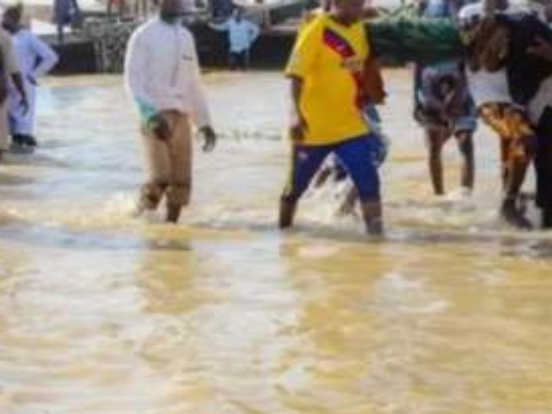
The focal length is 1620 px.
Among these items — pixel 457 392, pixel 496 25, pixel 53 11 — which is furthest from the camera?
pixel 53 11

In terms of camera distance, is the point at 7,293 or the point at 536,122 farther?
the point at 536,122

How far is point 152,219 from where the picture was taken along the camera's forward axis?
33.1 feet

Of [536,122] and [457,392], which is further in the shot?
[536,122]

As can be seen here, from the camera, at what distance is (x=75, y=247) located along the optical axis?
889 cm

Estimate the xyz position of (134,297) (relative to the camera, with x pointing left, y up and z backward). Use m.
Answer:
(0.63, -0.40, -7.19)

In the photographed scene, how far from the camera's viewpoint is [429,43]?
934 cm

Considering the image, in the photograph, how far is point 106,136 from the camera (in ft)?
57.9

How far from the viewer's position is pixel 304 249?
340 inches

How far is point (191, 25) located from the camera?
33713mm

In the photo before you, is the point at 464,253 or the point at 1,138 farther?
the point at 1,138

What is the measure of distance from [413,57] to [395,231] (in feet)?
3.28

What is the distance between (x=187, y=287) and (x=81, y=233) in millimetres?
2190

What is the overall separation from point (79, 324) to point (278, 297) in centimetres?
99

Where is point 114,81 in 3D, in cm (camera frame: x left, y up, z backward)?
(311, 241, -3100)

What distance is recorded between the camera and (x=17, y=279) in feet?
25.6

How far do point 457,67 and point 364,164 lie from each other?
1.87m

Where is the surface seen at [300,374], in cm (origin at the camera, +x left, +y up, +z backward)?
(-8, -58, -558)

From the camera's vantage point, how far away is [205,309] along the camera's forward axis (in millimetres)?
6857

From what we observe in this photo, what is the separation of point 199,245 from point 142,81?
140cm

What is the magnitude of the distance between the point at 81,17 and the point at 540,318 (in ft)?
102

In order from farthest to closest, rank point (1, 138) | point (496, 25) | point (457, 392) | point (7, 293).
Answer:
point (1, 138) → point (496, 25) → point (7, 293) → point (457, 392)

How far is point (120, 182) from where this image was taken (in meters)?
12.8
